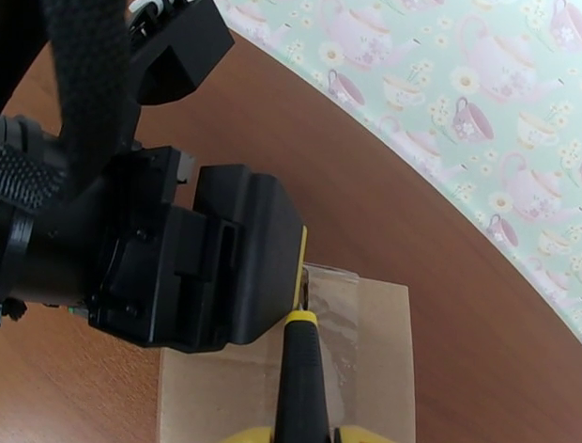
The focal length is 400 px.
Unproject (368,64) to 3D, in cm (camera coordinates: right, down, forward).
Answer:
(10.3, -21.5, 50.3)

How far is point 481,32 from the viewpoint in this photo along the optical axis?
387 millimetres

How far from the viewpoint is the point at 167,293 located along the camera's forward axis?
0.360 ft

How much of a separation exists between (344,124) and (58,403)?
0.460m

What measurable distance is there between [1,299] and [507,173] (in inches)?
22.12

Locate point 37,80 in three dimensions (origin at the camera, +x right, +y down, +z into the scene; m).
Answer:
(-0.310, -0.173, 0.378)

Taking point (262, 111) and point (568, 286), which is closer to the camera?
point (262, 111)

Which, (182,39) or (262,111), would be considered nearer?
(182,39)

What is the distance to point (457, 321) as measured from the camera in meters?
0.438

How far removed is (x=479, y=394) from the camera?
0.402 metres

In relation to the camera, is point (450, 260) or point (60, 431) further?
point (450, 260)

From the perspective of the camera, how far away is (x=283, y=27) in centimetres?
53.2

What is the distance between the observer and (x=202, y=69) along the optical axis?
16.1 centimetres

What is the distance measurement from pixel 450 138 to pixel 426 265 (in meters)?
0.185

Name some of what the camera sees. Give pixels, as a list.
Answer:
- express box (375, 365)

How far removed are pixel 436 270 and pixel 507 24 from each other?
1.036ft

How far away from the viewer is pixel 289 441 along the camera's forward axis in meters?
0.075

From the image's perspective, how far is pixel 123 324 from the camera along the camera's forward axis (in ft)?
0.368
